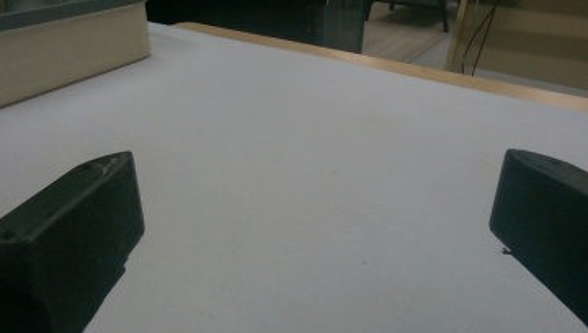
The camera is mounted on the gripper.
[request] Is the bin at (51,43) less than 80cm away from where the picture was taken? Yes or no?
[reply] Yes
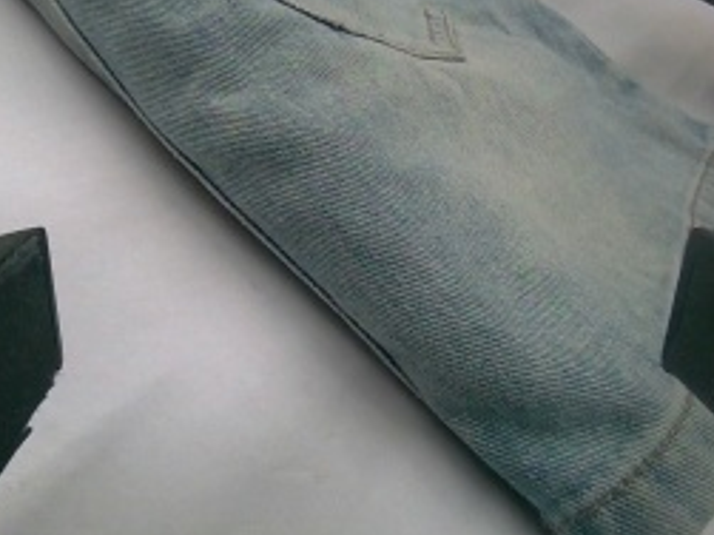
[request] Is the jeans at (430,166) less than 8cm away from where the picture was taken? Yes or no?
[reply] No
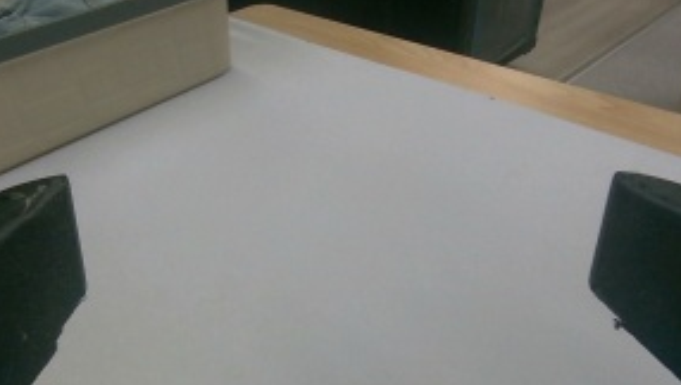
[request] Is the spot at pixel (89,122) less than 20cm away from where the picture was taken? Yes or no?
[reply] No
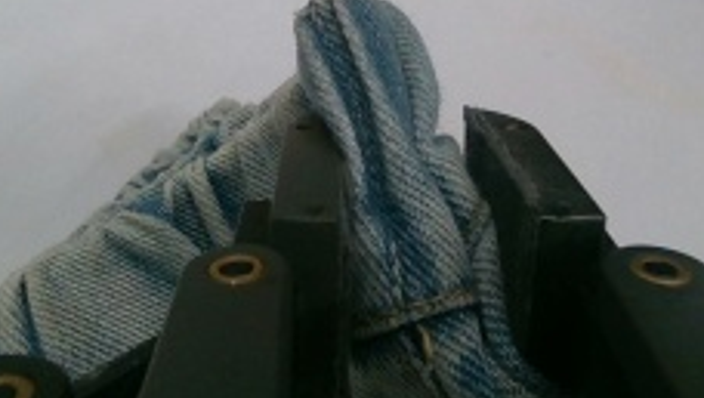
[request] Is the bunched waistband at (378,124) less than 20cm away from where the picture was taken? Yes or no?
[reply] Yes
